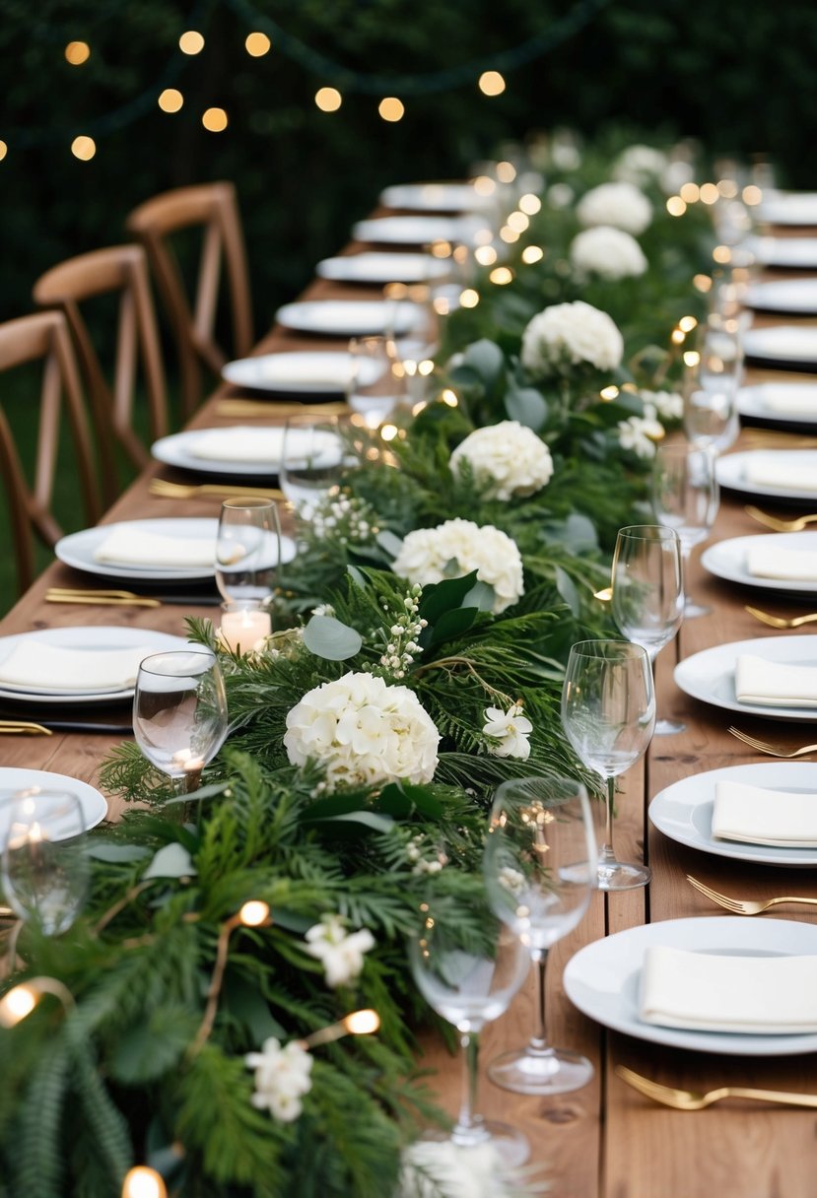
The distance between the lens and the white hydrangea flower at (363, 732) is 1.99 m.
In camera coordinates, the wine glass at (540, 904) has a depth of 1.82 m.
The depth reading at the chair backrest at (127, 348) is 3.81 m.
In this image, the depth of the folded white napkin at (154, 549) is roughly 2.69 m.
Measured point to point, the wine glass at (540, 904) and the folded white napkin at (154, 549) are 0.99 m apart.
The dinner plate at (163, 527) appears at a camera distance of 2.81 m.
